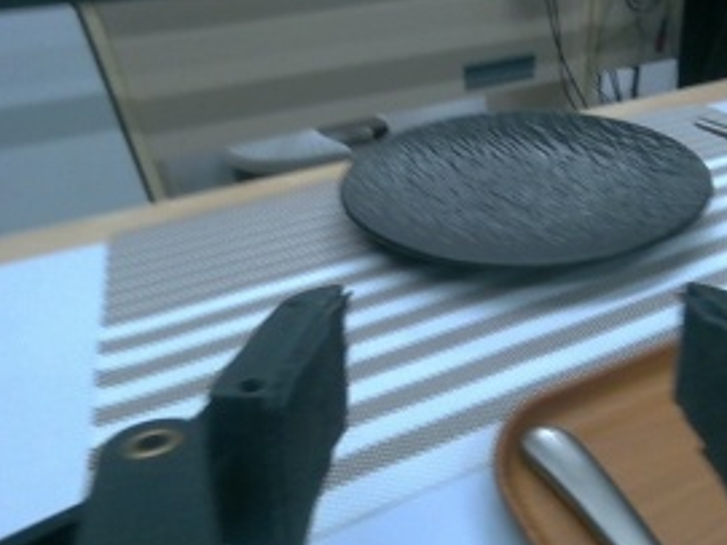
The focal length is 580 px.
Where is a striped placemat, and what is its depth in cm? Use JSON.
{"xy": [468, 339], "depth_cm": 24.6}
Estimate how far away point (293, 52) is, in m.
1.277
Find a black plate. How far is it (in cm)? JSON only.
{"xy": [527, 189], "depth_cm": 34.6}
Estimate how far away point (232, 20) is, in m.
1.196
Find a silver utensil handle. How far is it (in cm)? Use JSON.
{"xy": [567, 465], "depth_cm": 17.9}
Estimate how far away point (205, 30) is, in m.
1.185
